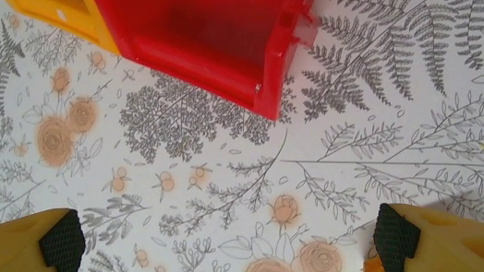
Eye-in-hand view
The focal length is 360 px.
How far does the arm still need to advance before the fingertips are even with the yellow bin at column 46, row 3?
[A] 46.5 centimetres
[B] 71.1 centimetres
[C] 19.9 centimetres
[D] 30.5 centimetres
C
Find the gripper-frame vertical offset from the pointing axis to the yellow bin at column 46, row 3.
1.4 centimetres up
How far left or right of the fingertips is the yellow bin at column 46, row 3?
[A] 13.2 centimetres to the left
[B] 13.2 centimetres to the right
A
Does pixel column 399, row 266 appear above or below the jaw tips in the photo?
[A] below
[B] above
A
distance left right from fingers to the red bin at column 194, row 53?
1.9 centimetres to the left
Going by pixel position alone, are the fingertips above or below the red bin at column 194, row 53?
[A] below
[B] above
A
